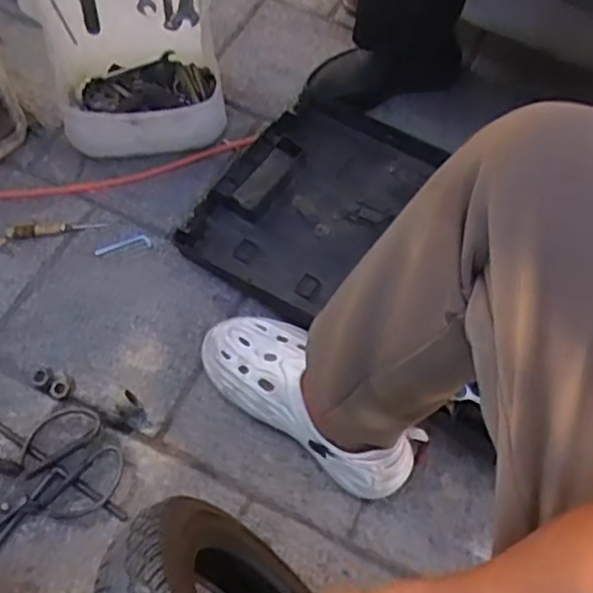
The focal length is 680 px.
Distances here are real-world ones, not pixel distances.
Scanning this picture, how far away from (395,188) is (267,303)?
24.5 cm

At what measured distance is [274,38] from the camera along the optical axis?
1.202 meters

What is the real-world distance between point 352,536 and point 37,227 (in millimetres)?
574

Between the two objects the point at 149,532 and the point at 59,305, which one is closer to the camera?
the point at 149,532

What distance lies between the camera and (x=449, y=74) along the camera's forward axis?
4.004 feet

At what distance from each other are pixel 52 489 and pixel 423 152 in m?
0.664

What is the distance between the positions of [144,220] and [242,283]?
210 mm

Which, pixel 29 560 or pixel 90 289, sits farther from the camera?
pixel 90 289

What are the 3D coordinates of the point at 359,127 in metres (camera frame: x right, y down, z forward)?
(0.096, -0.260, 1.033)

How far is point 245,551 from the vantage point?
2.167ft

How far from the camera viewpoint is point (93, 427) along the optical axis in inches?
32.12

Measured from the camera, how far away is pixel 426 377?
57.5 centimetres

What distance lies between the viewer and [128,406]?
81.1 cm

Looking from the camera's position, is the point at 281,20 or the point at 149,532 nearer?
the point at 149,532

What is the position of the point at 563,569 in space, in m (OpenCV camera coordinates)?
(0.137, 0.139, 0.359)

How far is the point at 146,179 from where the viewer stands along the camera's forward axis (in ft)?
3.278

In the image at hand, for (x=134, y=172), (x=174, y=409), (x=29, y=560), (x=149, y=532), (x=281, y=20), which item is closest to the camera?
(x=149, y=532)

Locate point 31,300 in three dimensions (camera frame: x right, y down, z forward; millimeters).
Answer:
(-345, 4, 908)

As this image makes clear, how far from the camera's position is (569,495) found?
0.406 m

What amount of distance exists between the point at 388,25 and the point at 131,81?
431 mm

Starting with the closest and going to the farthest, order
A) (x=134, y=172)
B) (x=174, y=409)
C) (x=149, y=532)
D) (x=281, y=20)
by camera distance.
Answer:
(x=149, y=532) → (x=174, y=409) → (x=134, y=172) → (x=281, y=20)

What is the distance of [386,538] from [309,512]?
0.292 feet

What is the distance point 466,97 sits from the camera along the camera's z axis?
1.250 m
